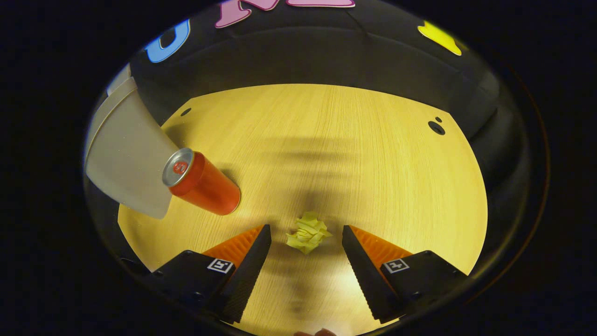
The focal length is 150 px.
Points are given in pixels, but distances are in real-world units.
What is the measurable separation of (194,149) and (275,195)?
0.258m

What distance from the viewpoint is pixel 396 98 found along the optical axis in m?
0.333

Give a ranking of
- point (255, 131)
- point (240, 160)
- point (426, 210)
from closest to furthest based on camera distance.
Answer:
point (426, 210) → point (240, 160) → point (255, 131)

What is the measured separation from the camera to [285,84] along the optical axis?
1.350 ft

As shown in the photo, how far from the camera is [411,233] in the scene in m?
0.161

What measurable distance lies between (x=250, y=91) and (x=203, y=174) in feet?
1.385

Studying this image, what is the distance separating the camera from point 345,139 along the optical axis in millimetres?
261

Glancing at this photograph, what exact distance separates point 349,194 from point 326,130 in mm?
147

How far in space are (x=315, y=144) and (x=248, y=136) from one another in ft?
0.466

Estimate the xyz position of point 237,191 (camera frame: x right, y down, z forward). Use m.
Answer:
(-0.095, 0.031, 0.206)

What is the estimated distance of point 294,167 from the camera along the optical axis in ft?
0.779

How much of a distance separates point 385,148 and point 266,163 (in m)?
0.219

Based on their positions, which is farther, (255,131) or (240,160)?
(255,131)

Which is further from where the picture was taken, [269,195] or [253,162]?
[253,162]

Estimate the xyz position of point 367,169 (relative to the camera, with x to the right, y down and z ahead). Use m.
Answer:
(0.107, -0.007, 0.225)

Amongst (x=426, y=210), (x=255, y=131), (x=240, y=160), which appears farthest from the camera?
(x=255, y=131)

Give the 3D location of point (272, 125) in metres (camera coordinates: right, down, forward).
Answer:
(-0.061, -0.115, 0.299)

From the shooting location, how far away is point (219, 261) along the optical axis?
0.070 meters

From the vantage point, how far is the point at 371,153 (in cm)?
24.0

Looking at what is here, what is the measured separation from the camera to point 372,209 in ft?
0.622

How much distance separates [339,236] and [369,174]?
4.58 inches

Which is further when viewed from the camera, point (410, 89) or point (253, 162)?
point (410, 89)

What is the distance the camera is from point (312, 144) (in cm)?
26.0
